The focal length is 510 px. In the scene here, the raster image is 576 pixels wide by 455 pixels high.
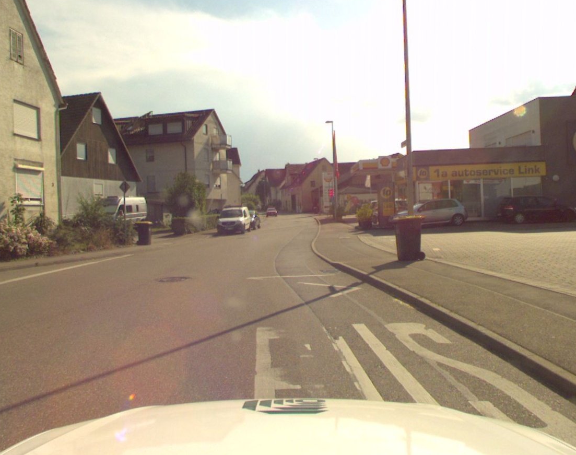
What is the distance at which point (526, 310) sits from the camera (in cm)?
647

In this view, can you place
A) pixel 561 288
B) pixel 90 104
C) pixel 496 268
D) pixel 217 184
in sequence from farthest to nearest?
pixel 217 184 → pixel 90 104 → pixel 496 268 → pixel 561 288

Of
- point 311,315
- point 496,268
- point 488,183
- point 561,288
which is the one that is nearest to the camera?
point 311,315

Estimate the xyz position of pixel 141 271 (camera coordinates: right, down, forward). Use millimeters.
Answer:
(-3734, 1101, 12835)

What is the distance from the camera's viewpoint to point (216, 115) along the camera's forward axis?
5652 cm

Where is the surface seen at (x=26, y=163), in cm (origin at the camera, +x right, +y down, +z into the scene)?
(-1077, -262, 2047)

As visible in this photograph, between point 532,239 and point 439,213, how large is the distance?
11.8 metres

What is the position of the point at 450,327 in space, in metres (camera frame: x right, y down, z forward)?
(2.00, 1.20, 6.35)

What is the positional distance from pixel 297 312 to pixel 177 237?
2272cm

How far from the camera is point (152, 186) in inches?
2067

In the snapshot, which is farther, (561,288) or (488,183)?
(488,183)

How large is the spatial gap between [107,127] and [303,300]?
33.7 metres

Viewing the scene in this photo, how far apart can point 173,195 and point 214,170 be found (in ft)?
62.0

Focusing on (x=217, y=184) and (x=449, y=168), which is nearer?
(x=449, y=168)

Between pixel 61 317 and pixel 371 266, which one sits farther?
pixel 371 266

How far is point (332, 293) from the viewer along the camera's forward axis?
882 cm

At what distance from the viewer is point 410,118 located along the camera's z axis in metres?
13.0

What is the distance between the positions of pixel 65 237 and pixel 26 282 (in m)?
7.17

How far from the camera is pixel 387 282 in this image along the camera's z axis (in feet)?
30.2

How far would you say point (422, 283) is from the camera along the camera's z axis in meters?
8.82

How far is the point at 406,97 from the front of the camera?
1294 centimetres

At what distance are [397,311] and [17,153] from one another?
18.1 meters

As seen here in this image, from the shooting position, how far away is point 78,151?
35.6 meters
